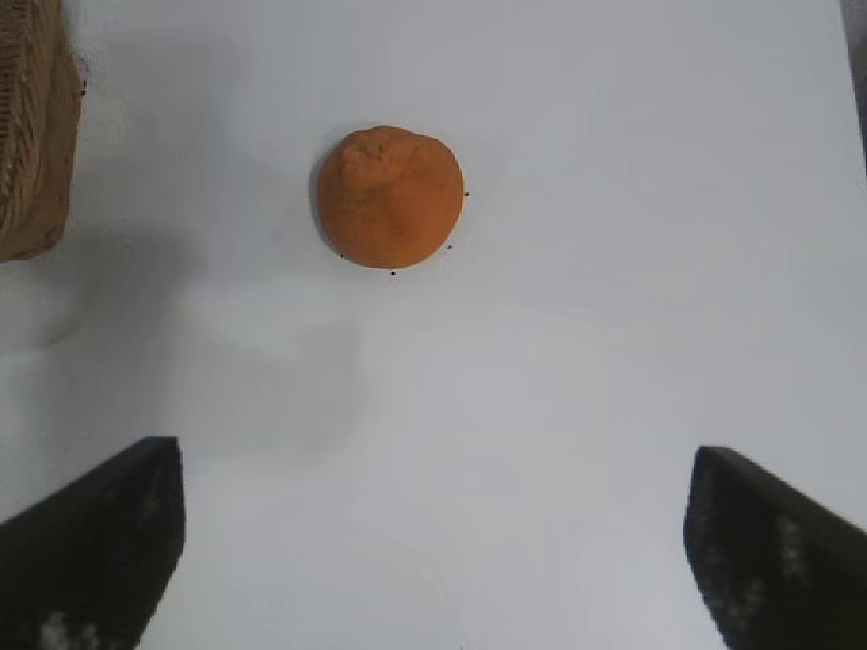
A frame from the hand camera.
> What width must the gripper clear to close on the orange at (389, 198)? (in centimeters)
8.9 centimeters.
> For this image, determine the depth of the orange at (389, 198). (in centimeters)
37.9 centimeters.
